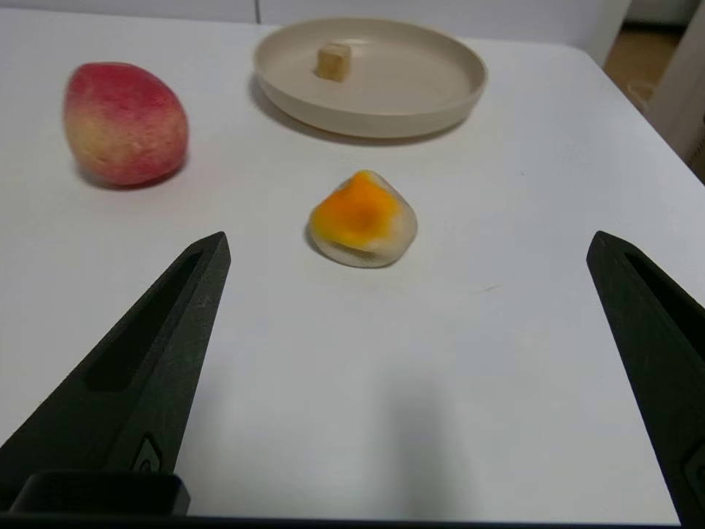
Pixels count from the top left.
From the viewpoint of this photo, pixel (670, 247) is 33.2 centimetres away.
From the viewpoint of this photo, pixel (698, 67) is 156.3 centimetres away.
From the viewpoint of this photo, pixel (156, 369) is 8.4 centimetres away.
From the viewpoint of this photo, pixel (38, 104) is 39.8 centimetres away.
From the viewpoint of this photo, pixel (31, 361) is 23.3 centimetres away.
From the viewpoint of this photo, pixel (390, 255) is 28.5 centimetres away.
